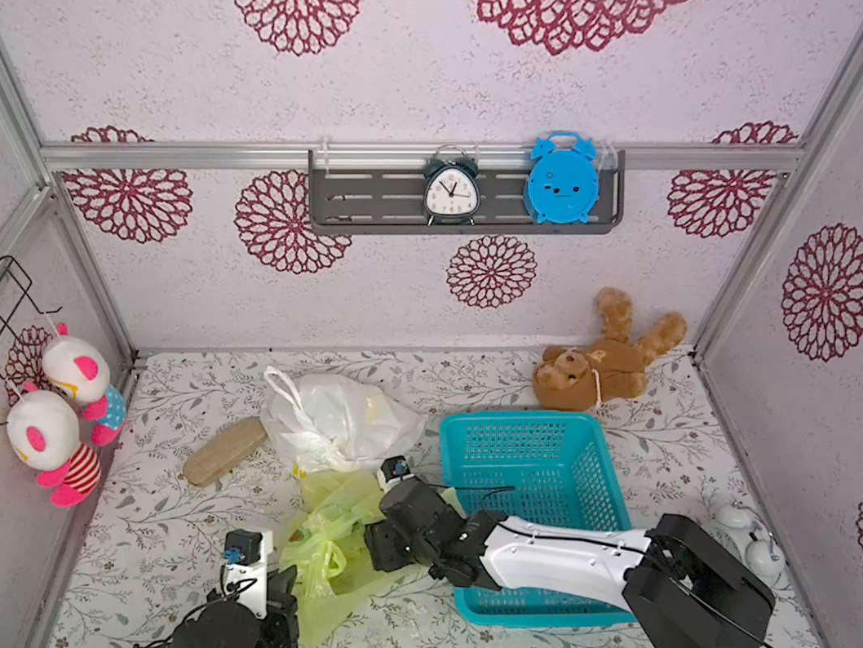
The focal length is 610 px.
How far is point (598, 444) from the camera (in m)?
0.971
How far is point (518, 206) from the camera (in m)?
0.958
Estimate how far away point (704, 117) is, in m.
0.926
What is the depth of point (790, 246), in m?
1.019
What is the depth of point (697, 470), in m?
1.062
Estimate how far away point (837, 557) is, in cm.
91.6
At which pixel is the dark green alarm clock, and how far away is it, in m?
(451, 188), 0.915 m
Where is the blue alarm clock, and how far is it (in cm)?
(562, 179), 91.7 cm
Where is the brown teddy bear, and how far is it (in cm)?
(568, 381), 107.5 cm
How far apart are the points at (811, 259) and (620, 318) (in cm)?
30.8
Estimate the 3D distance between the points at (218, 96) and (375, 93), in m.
0.232
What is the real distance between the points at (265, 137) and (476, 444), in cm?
63.0
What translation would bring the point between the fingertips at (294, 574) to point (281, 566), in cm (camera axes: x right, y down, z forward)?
-1.2, -1.6, -2.3
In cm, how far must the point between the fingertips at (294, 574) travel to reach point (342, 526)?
8.3
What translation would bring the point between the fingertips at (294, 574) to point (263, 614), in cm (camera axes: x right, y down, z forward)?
-1.7, 1.4, -10.2
